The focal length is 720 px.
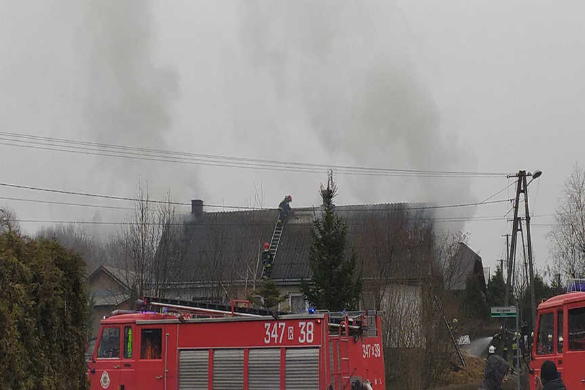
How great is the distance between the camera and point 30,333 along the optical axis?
789cm

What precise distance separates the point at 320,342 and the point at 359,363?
1.28 meters

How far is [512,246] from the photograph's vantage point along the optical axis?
101ft

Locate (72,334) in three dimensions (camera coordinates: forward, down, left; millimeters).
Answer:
(8672, 1670, 2637)

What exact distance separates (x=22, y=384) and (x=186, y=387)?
6.21 metres

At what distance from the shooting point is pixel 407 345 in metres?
25.7

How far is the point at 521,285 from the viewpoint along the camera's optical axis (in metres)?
51.2

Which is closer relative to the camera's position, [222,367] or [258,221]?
[222,367]

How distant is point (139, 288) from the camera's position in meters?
31.0

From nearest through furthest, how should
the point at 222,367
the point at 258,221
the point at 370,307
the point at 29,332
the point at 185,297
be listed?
the point at 29,332 → the point at 222,367 → the point at 370,307 → the point at 185,297 → the point at 258,221

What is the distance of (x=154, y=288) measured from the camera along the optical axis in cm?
3186

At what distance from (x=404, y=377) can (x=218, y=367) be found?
13421 mm

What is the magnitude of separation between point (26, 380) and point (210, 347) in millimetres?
5906

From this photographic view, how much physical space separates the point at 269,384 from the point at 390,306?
14.4 metres

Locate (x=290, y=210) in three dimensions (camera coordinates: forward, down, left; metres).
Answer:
(44.69, 0.98, 0.10)

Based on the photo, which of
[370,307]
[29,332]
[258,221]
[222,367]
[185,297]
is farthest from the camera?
[258,221]

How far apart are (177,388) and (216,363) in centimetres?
99

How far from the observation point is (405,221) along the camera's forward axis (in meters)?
31.5

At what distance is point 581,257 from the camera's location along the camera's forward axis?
4459cm

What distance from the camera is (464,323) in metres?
32.1

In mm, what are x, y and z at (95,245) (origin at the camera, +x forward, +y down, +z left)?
(40094, 2799, 10952)

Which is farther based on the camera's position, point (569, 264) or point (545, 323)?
point (569, 264)

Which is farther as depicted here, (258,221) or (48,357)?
(258,221)
